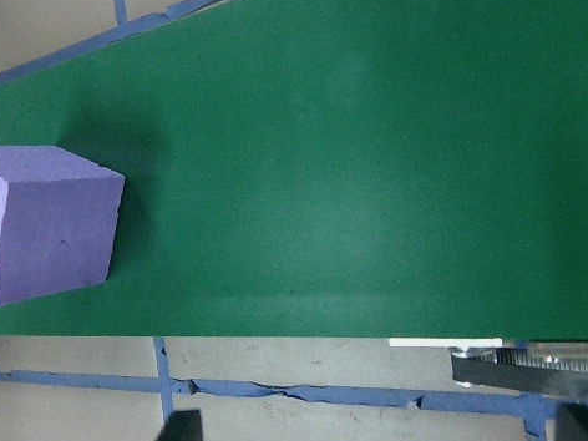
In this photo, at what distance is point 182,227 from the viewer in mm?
279

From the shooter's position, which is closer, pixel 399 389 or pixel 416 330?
pixel 416 330

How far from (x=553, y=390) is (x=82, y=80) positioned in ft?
0.881

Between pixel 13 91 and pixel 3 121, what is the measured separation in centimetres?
2.0

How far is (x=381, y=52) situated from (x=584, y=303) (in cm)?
11.7

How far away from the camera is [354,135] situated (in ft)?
0.747

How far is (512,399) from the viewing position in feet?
0.883

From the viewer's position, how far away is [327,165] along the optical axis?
0.235 meters

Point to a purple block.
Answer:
[26, 224]

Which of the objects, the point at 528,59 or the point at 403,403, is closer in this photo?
the point at 528,59

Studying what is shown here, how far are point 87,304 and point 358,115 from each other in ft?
0.610

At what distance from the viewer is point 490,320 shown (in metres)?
0.202

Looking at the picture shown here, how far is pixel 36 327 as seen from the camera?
344 millimetres

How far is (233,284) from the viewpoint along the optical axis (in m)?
0.264

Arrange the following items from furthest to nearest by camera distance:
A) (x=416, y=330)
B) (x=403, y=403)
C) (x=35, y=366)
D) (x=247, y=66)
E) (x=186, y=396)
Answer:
(x=35, y=366) → (x=186, y=396) → (x=403, y=403) → (x=247, y=66) → (x=416, y=330)

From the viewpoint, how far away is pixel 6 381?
50.0 centimetres

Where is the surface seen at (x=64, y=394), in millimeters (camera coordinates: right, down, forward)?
(-176, 134, 459)

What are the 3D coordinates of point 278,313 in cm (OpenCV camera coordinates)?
(-0.7, 4.0, 25.2)
